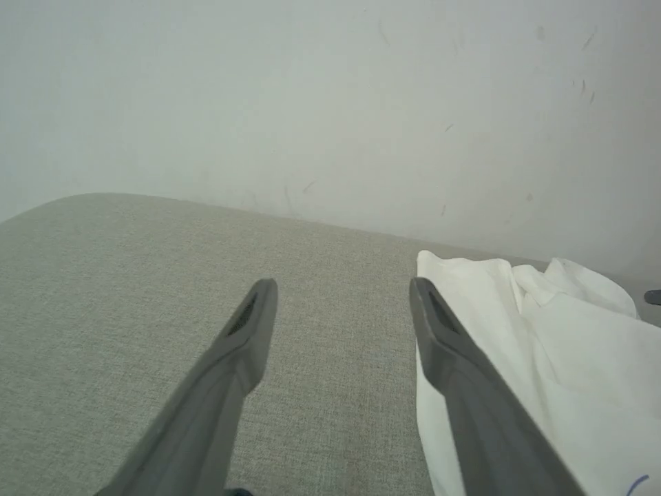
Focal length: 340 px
Q: closer to camera: the surface at (574, 444) or the surface at (320, 136)?
A: The surface at (574, 444).
Q: For this image, is the camera closer to the surface at (177, 150) or not, when compared with the surface at (347, 361)?
A: No.
Q: What's the range from the camera to the surface at (238, 184) in millimeters? Roughly is fine.
A: About 576 mm.
Q: Is the surface at (204, 29) less than 300 mm away from where the picture was taken?
A: No.
Q: The surface at (347, 361) and the surface at (320, 136): distance in millimeters? Roughly is fine.
A: About 373 mm.
